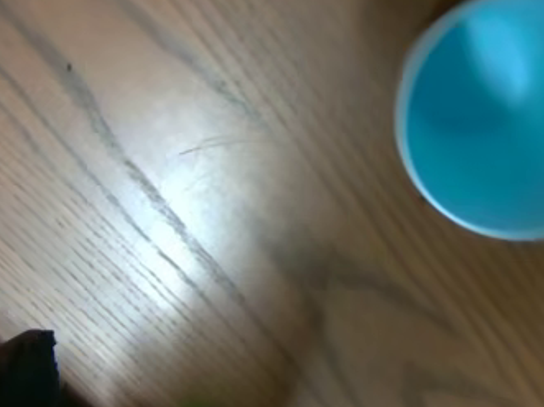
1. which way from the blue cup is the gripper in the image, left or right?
left
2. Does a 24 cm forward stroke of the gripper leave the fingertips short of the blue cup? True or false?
False
